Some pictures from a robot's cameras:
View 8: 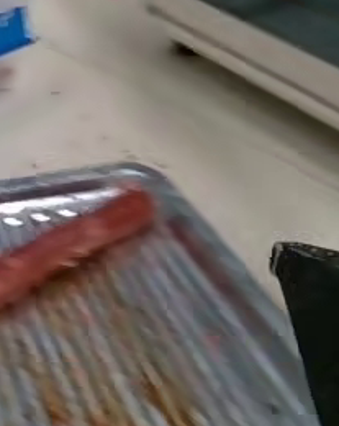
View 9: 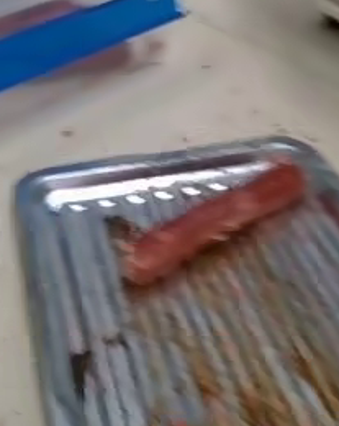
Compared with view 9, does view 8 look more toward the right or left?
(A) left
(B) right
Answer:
B
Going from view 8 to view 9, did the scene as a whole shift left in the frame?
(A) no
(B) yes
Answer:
A
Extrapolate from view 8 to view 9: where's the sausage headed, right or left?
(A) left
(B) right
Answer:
B
